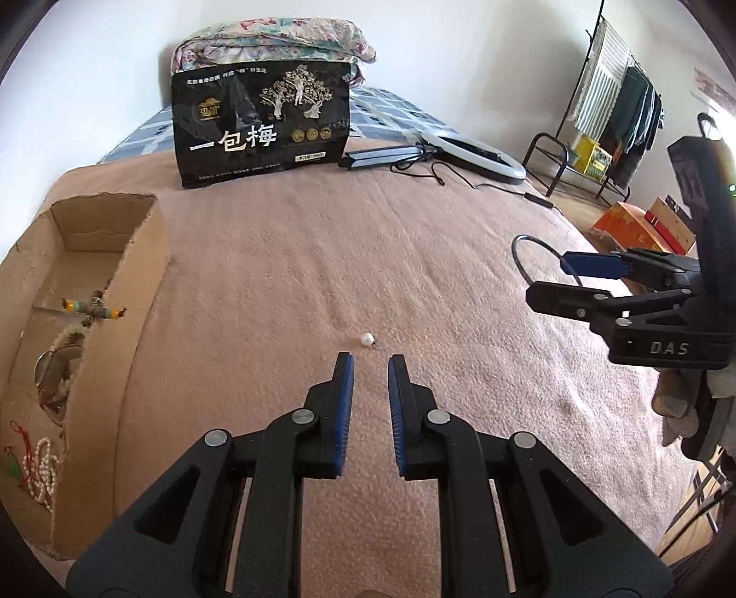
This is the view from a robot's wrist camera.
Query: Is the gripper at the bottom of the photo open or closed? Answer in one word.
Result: Open
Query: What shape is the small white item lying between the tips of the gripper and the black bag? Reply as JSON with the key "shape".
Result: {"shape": "round"}
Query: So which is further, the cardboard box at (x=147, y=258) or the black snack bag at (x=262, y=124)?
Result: The black snack bag sits farther back.
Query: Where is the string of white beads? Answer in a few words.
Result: In the cardboard box on the left
